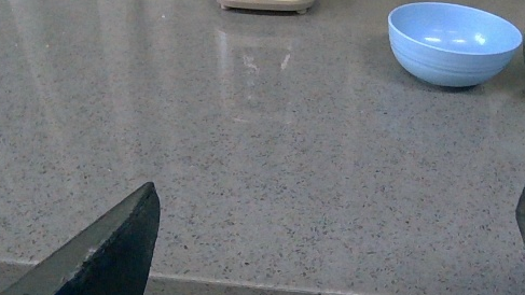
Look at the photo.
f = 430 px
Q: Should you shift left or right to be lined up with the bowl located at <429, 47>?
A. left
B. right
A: B
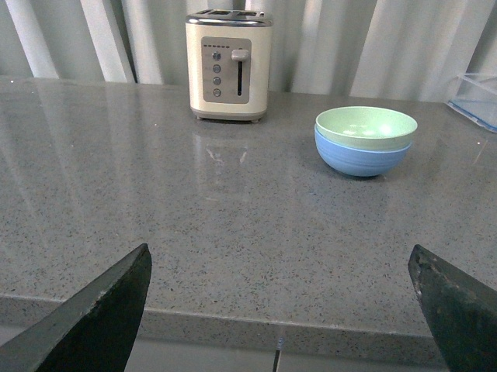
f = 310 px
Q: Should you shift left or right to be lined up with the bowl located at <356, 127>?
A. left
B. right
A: B
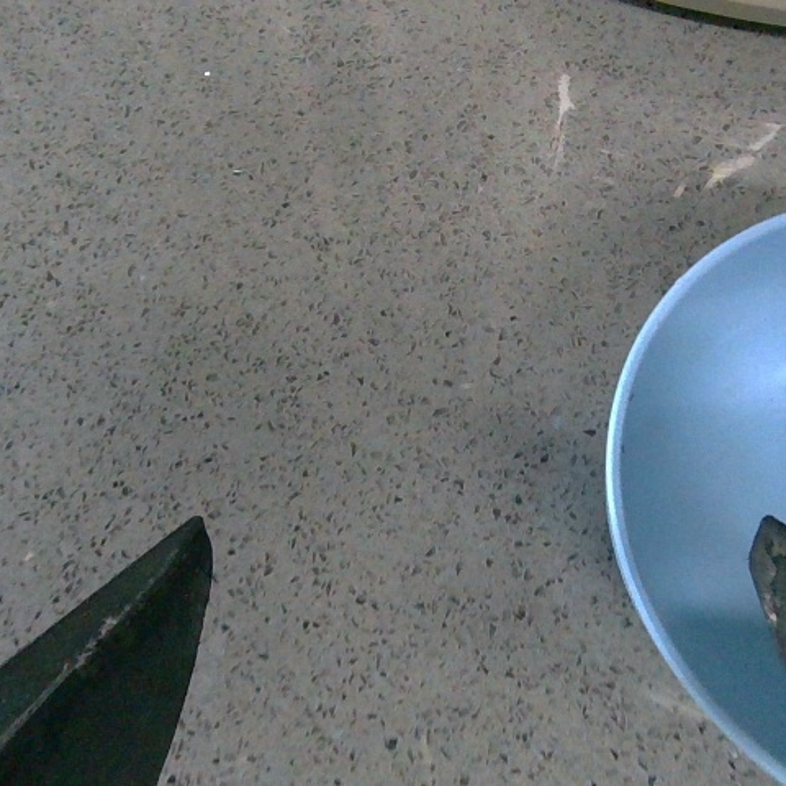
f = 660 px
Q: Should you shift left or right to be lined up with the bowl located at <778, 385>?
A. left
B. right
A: B
